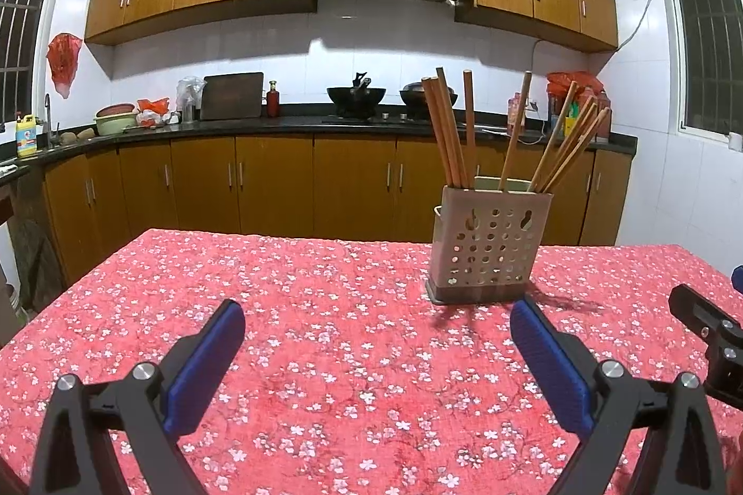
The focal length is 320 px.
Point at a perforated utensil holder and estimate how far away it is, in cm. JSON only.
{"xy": [486, 232], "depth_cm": 34.6}
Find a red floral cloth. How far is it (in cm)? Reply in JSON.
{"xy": [369, 412], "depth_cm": 22.0}
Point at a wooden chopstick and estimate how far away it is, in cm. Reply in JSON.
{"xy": [536, 182], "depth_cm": 33.1}
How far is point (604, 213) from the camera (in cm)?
169.1
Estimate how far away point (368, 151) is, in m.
1.471
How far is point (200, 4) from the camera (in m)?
1.340
